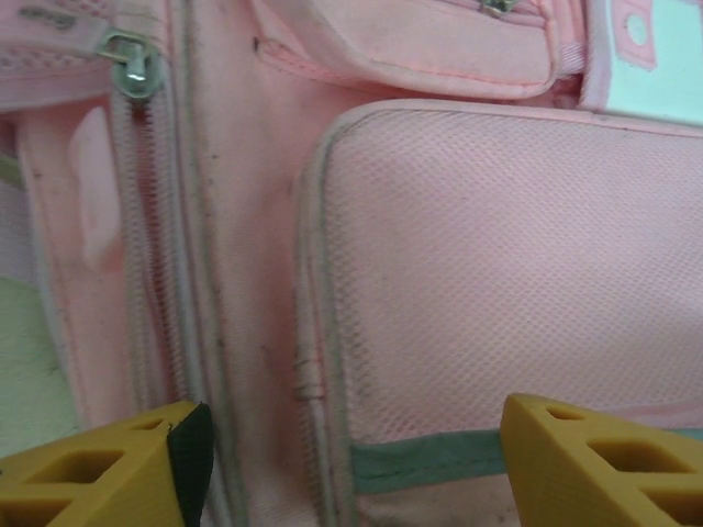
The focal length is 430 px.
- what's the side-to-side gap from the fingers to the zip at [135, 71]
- 5 cm to the left
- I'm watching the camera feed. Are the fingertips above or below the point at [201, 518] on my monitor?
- above
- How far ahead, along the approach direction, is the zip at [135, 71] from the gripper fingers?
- 5 cm
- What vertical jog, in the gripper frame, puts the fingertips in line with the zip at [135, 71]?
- 7 cm up
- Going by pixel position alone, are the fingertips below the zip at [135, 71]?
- yes
